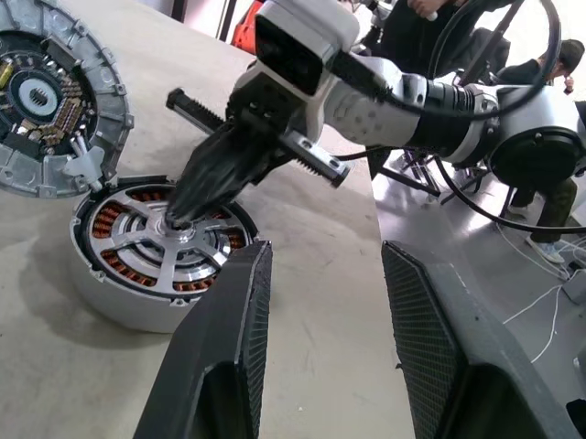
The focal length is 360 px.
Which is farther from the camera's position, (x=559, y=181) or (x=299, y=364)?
(x=559, y=181)

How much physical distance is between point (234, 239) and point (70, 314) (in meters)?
0.088

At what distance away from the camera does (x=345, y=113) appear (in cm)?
29.0

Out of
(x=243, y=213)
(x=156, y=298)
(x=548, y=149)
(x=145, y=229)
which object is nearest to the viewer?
(x=156, y=298)

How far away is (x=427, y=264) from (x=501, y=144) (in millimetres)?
269

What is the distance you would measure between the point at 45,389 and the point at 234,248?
105 mm

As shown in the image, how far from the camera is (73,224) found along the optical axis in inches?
6.36

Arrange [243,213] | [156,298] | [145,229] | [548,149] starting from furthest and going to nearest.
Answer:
[548,149]
[243,213]
[145,229]
[156,298]

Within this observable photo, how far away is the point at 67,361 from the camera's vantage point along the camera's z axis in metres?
0.149

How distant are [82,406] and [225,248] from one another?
0.314 ft

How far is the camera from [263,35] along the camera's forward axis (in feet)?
0.607

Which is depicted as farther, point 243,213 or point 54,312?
point 243,213

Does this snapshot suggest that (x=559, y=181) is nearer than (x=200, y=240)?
No

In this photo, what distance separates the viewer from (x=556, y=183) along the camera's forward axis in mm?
294

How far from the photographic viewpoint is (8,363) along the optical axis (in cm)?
14.1

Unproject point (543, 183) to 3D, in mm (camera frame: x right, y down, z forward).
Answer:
(206, -33, 298)

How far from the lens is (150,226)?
0.185 meters

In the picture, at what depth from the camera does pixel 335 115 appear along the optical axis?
29.2cm

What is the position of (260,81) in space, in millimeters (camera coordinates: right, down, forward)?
(-21, -83, 211)

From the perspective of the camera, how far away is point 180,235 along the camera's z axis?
187 millimetres

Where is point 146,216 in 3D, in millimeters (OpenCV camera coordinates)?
(-78, -3, 188)

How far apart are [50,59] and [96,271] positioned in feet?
0.332

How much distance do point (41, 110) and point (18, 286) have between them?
8.3 centimetres
